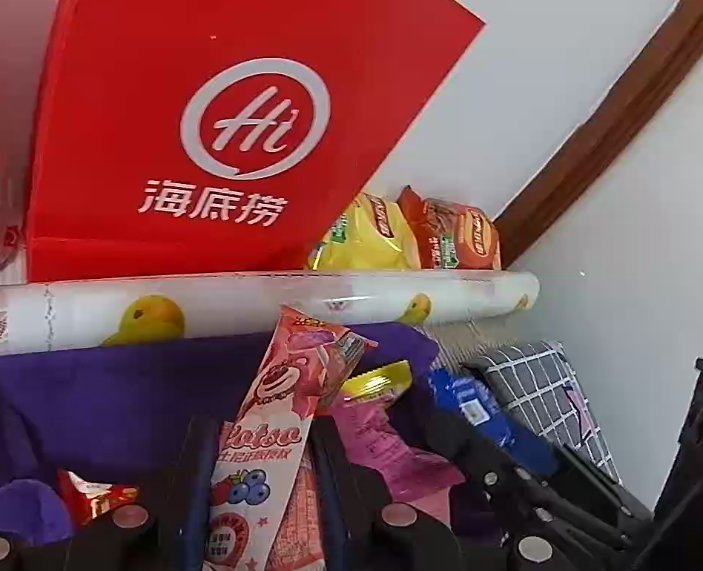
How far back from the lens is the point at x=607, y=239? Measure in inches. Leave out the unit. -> 26
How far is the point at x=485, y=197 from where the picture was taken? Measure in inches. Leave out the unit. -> 27
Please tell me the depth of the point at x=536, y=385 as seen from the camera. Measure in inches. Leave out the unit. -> 20
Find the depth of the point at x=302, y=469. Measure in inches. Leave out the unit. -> 4
